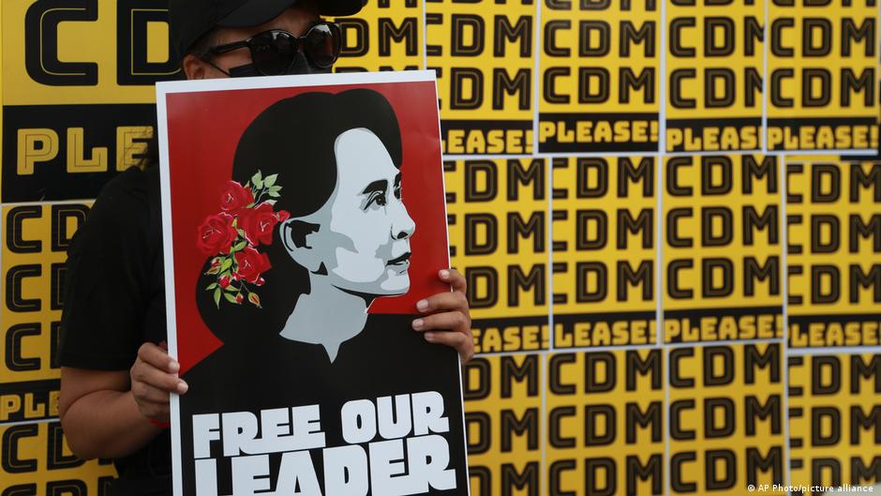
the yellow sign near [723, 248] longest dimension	0.3 m.
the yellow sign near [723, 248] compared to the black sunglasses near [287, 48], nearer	The black sunglasses.
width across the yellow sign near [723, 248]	0.2 m.
